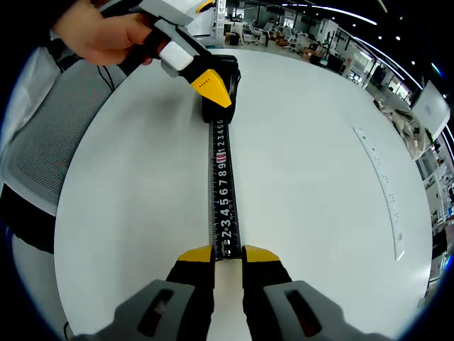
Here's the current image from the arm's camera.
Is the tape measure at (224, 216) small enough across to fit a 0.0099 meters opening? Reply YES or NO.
NO.
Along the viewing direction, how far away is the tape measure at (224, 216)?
~12.3 centimeters.
